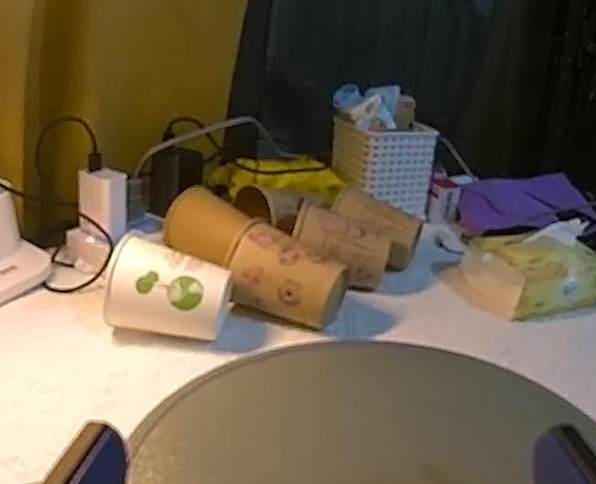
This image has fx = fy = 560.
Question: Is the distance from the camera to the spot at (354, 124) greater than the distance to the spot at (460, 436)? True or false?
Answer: true

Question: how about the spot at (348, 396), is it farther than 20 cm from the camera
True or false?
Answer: true

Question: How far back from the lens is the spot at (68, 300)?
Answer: Approximately 44 cm.

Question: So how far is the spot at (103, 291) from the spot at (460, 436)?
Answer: roughly 32 cm

